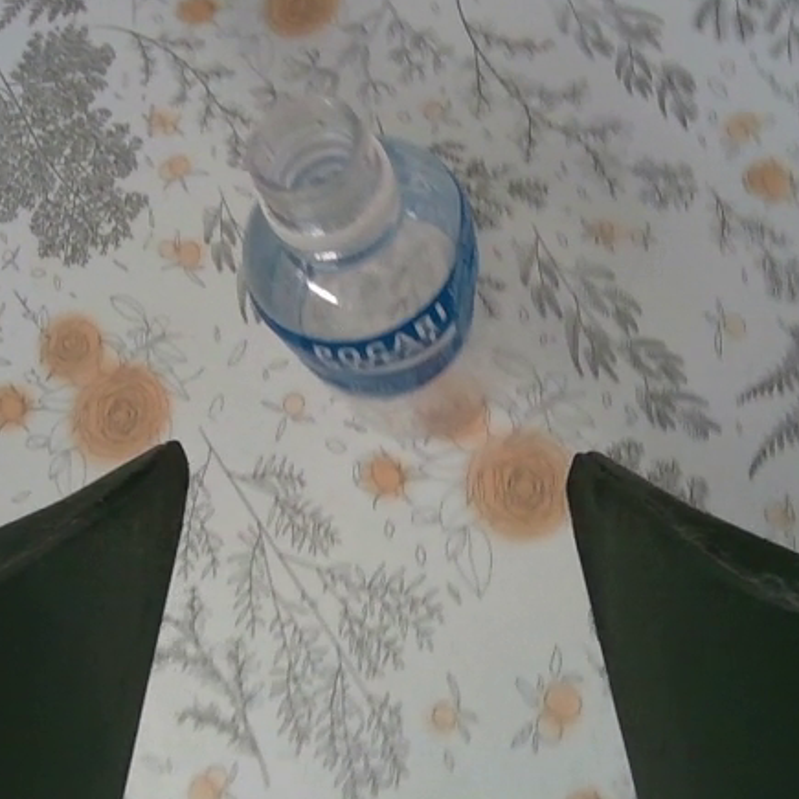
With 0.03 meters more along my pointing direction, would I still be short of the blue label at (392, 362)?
Yes
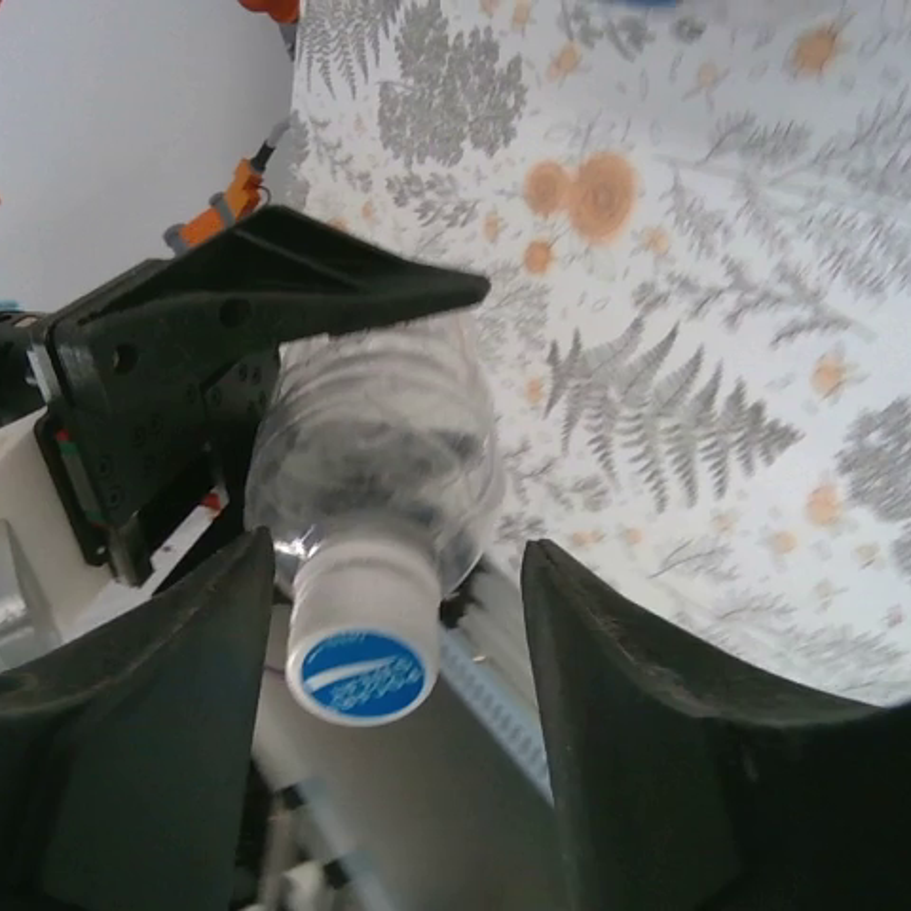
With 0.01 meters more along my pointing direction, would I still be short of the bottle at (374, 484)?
Yes
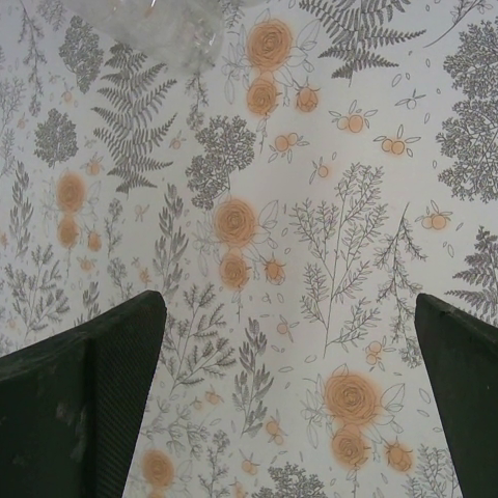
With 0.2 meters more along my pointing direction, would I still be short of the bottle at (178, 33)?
Yes
